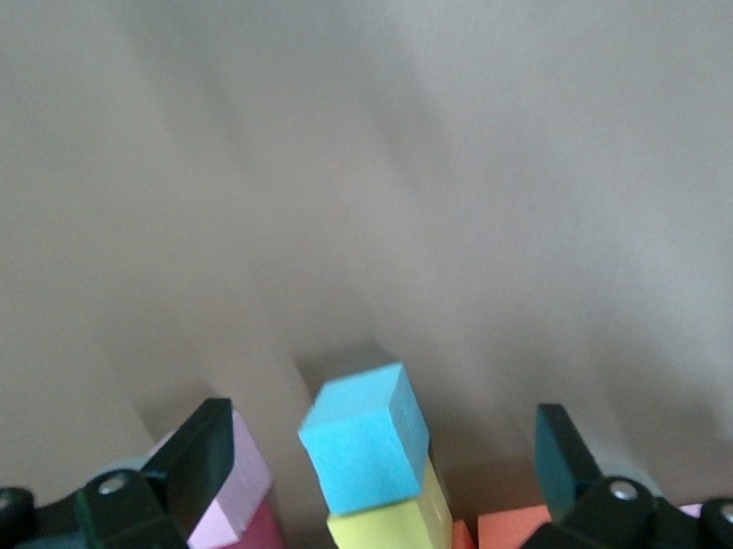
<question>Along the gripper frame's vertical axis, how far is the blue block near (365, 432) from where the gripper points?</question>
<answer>down by 63 millimeters</answer>
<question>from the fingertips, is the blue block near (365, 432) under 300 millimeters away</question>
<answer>yes</answer>
